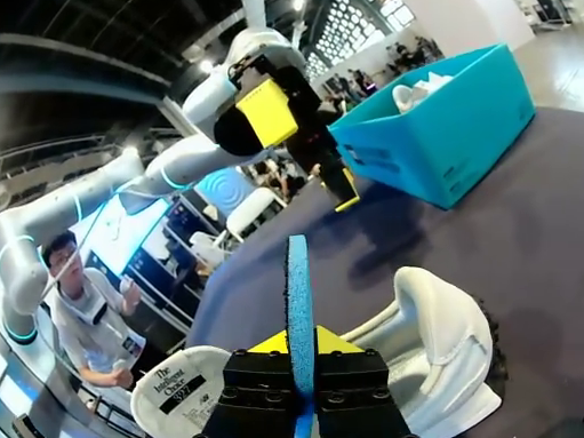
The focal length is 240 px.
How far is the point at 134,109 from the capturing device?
196.62 inches

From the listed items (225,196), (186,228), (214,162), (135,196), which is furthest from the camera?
(186,228)

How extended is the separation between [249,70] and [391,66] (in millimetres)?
7701

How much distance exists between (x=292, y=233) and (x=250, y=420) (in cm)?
55.9

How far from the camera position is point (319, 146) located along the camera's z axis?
9.61 inches

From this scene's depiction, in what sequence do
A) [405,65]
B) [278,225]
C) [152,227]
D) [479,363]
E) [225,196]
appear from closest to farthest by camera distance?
[479,363], [278,225], [152,227], [225,196], [405,65]

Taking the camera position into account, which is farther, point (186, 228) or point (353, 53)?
point (353, 53)

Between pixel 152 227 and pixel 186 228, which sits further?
pixel 186 228

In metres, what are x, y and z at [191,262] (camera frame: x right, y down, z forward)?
(-1.324, 0.545, 2.925)

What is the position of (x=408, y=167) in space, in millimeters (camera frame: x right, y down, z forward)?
(157, -73, 297)

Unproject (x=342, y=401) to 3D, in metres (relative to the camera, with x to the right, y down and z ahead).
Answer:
(0.014, 0.054, 0.055)

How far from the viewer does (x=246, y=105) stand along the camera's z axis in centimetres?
13.3

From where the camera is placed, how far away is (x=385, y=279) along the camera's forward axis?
26.5cm

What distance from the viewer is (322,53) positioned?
5953 millimetres

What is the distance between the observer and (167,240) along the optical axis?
326.3 cm

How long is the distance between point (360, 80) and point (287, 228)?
6973mm

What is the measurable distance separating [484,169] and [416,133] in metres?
0.129

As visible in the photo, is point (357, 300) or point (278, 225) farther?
point (278, 225)

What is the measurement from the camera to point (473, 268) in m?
0.182

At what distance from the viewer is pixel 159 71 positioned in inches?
188.50

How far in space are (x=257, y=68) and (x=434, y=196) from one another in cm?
26.3

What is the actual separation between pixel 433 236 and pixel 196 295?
3.377 metres

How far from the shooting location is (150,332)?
94.13 inches
